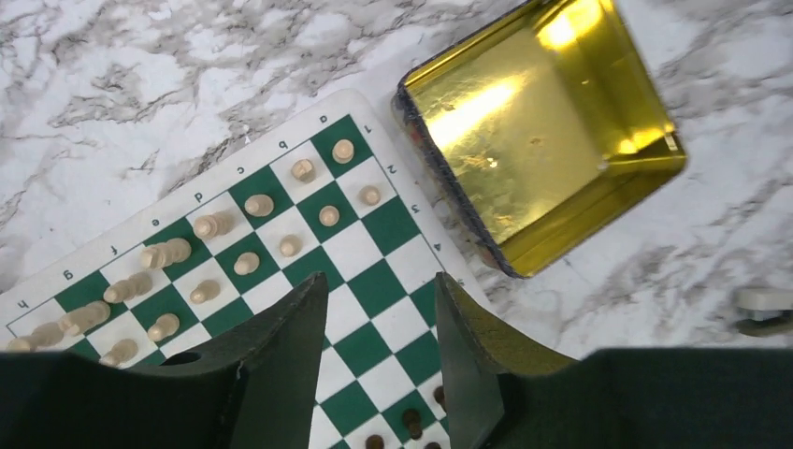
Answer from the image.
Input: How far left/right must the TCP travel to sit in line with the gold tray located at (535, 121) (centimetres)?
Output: right 12.3
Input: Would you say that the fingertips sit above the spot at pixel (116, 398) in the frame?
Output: yes
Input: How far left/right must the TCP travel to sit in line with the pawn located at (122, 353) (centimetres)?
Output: left 20.3
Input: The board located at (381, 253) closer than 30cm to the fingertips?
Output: yes
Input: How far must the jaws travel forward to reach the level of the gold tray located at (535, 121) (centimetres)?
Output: 20.6
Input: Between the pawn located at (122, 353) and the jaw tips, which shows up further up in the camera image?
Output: the jaw tips
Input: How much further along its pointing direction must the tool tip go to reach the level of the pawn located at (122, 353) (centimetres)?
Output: 4.4
